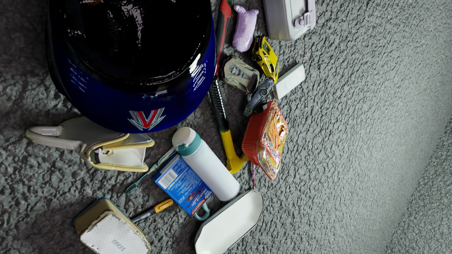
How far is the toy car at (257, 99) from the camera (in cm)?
86.4
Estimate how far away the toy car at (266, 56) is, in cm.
85.5
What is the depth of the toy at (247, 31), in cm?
78.5
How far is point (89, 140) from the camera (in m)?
0.512
